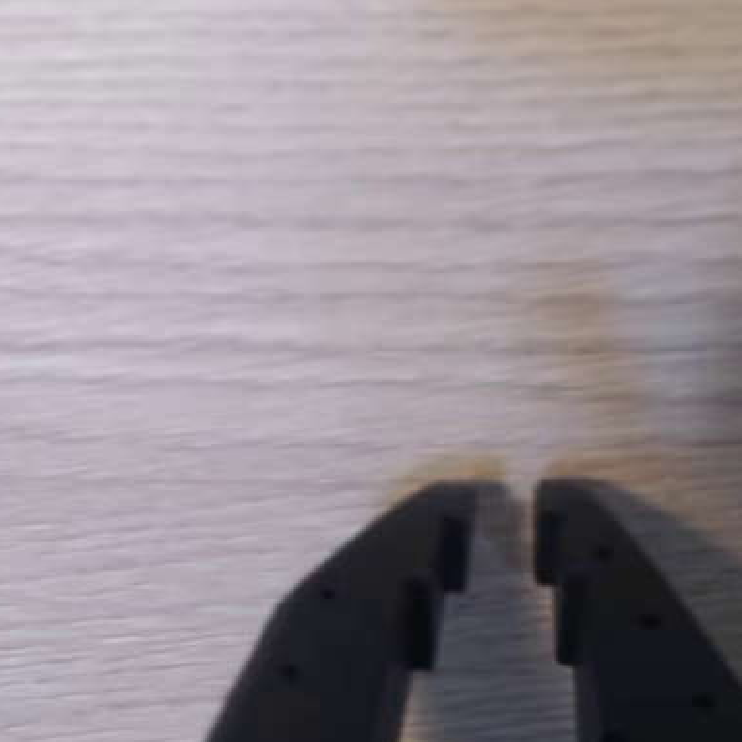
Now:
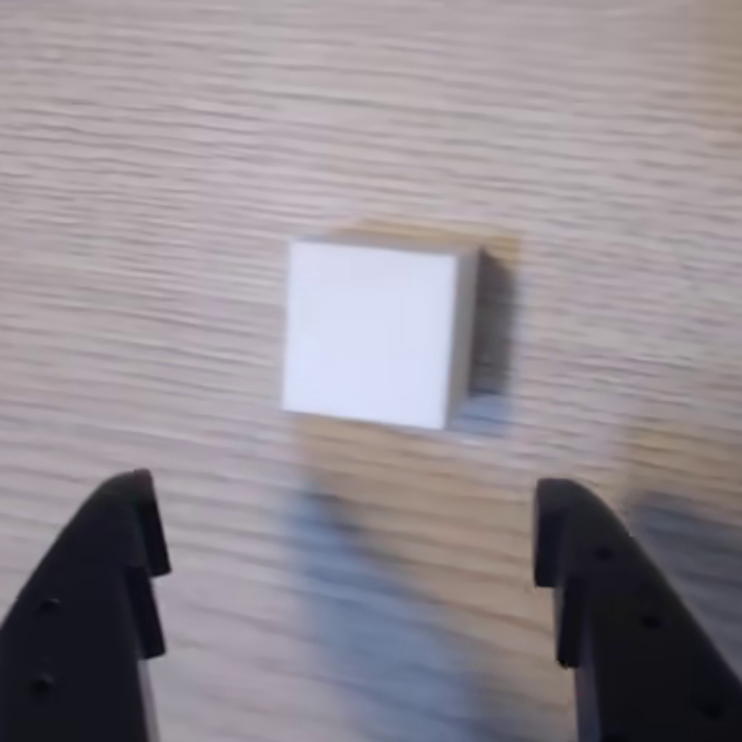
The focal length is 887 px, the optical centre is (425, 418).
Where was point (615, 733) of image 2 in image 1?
on the gripper
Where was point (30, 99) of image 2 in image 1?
out of view
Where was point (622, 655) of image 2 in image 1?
on the gripper
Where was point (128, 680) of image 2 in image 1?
on the gripper
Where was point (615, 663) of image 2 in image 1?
on the gripper
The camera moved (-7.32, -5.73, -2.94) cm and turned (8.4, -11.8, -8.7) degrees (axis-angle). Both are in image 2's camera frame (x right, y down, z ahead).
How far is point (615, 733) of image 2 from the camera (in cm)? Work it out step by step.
In image 1: it moves with the camera, so can't triangulate
Estimated depth ≈ 7.9 cm
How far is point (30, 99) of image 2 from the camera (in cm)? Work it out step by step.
In image 1: out of view, so can't triangulate
Estimated depth ≈ 15.4 cm
